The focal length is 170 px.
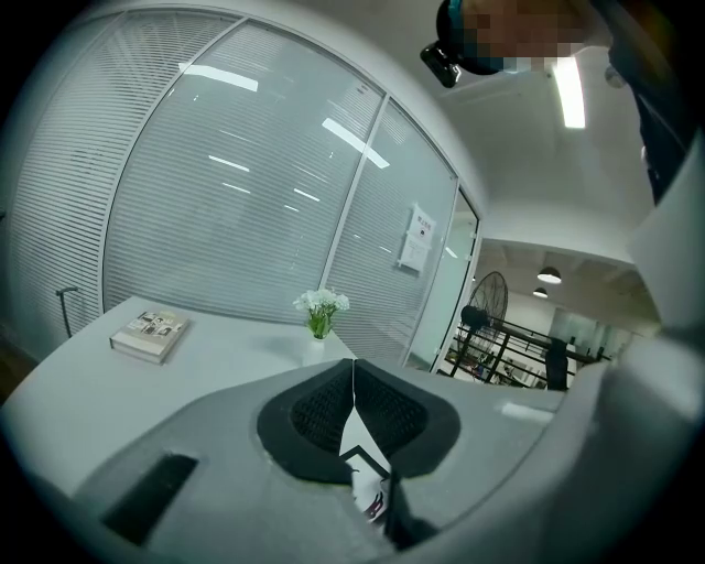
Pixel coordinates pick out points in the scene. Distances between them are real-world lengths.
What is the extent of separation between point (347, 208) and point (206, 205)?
66.8 cm

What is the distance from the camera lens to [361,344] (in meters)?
1.175

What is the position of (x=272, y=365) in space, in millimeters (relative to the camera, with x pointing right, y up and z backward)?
(-262, -277, -476)

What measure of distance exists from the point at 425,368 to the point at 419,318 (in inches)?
44.04

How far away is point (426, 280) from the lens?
1.455 metres

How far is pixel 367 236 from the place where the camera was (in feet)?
3.244

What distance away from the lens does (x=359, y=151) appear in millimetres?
820

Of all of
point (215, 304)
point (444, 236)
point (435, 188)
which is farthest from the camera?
point (444, 236)

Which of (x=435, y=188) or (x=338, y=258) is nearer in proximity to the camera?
(x=338, y=258)

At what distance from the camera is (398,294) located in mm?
1267

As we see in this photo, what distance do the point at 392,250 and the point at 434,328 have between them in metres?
1.302

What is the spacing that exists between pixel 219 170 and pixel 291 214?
1.222 feet

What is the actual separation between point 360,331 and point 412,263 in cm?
65.4

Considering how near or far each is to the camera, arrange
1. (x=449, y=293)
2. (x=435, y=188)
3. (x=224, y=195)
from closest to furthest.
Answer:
(x=224, y=195), (x=435, y=188), (x=449, y=293)

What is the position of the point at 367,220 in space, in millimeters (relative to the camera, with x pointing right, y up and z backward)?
(84, 356, -963)

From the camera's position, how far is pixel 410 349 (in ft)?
5.171

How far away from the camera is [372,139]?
83.6cm

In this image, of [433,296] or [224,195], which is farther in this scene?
[433,296]

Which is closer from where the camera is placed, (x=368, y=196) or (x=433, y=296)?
(x=368, y=196)

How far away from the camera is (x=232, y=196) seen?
1.855 feet

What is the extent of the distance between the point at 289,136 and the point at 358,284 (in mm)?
892

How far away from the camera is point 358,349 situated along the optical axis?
1.168 m

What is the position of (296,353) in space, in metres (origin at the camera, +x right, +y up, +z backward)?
(-0.217, -0.281, -0.592)
